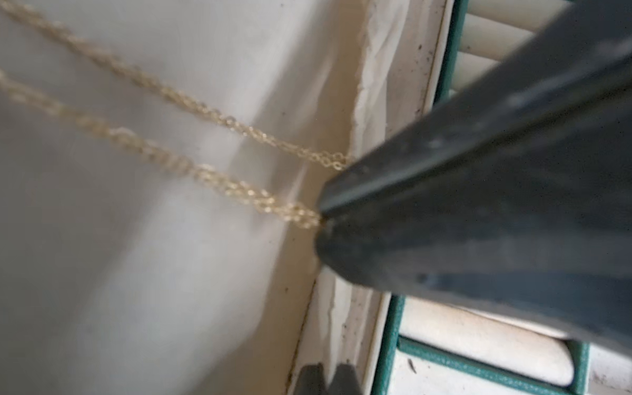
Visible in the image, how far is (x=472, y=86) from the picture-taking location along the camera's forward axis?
4.5 centimetres

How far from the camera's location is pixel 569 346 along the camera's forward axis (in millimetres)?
144

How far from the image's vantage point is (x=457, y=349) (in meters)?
0.144

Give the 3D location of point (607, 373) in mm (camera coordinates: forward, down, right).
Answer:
(144, 67, 120)

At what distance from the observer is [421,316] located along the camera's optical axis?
0.468ft

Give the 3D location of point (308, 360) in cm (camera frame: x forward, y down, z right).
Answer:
(13.2, 5.6, -0.3)

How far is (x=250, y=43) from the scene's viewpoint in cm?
8.1

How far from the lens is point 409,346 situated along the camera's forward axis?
0.142 metres

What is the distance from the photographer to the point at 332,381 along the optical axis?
89mm

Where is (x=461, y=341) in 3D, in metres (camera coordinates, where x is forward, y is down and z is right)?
(0.143, 0.054, 0.059)

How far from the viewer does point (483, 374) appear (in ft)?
0.466

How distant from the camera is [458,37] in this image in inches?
5.70
